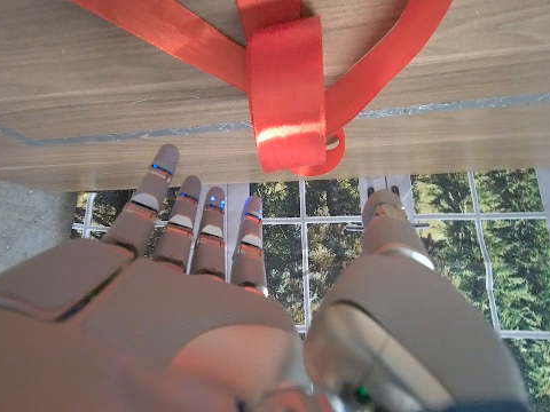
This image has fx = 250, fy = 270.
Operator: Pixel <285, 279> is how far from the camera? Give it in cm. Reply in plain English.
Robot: Somewhere near 52.0 centimeters.
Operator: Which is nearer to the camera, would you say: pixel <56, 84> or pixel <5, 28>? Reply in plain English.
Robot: I'd say pixel <5, 28>.
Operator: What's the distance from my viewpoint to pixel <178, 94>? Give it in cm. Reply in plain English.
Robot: Looks like 23.9 centimeters.
